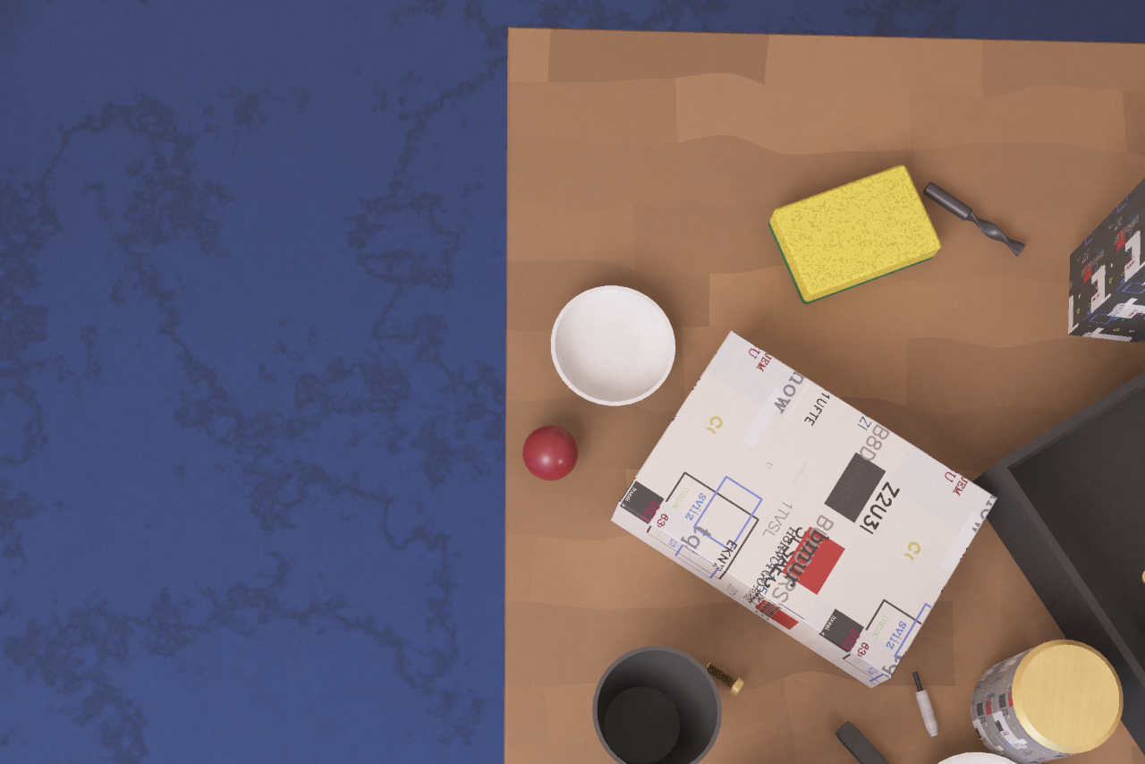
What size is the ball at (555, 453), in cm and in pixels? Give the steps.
True size: about 3.9 cm
Edges: (523, 446), (577, 459)
Size in pixels = sqrt((577 - 523)^2 + (459 - 446)^2) = 56 px
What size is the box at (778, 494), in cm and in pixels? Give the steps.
True size: about 21.7 cm
Edges: (669, 425), (938, 595)
Size in pixels = sqrt((938 - 669)^2 + (595 - 425)^2) = 318 px
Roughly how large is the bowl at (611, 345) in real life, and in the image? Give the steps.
True size: about 9.0 cm
Edges: (551, 345), (674, 345)
Size in pixels = 674 - 551 = 123 px
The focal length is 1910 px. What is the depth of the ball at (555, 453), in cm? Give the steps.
Distance from the camera = focal length * true size / size in pixels = 1910 * 3.9 / 56 = 133.0 cm
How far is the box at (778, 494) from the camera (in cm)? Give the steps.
Distance from the camera = focal length * true size / size in pixels = 1910 * 21.7 / 318 = 130.3 cm
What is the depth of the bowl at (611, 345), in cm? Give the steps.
Distance from the camera = focal length * true size / size in pixels = 1910 * 9.0 / 123 = 139.8 cm
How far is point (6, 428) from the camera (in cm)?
222.4
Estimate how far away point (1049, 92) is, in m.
1.483
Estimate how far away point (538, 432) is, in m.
1.350
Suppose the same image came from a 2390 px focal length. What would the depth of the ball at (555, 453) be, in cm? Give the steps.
Distance from the camera = focal length * true size / size in pixels = 2390 * 3.9 / 56 = 166.4 cm
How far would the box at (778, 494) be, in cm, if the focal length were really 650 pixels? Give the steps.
Distance from the camera = focal length * true size / size in pixels = 650 * 21.7 / 318 = 44.4 cm
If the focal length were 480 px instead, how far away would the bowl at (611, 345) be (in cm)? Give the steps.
Distance from the camera = focal length * true size / size in pixels = 480 * 9.0 / 123 = 35.1 cm
